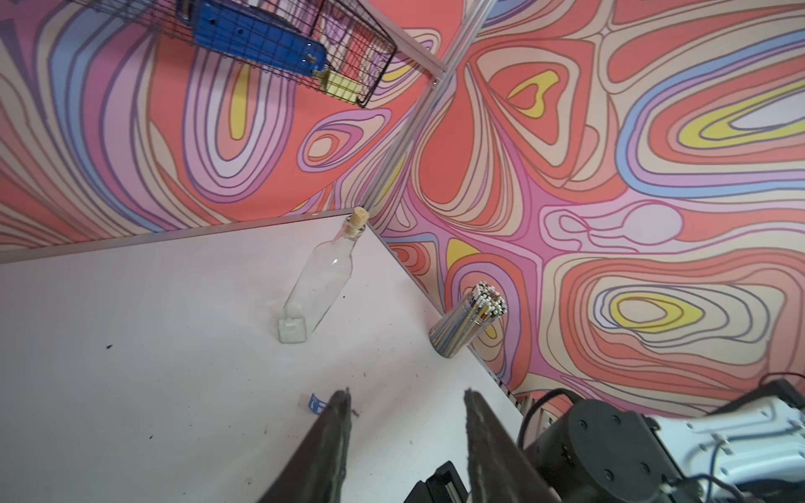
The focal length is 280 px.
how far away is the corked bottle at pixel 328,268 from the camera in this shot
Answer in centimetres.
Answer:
The corked bottle at pixel 328,268 sits about 40.5 centimetres away.
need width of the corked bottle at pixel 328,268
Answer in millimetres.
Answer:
Close to 66 millimetres.
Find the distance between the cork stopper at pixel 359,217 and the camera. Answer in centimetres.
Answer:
It's roughly 37.0 centimetres from the lens.
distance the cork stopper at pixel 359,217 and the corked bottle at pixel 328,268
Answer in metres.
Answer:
I'd say 0.089 metres.
